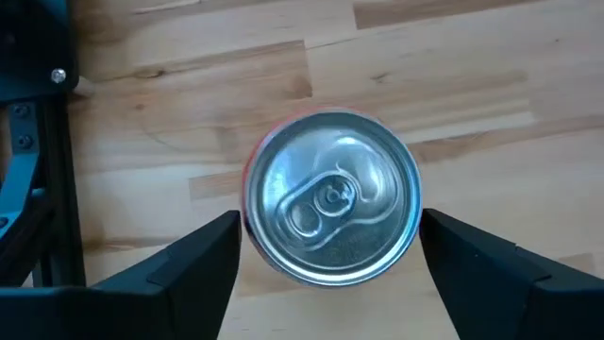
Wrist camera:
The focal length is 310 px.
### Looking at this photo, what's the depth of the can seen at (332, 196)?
4.1 in.

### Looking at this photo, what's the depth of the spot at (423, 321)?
8.2 in.

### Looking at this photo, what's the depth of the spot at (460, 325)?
3.2 in.

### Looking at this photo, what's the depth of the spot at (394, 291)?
8.3 in.

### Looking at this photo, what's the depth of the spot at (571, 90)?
8.5 in.

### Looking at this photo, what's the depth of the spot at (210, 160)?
8.7 in.

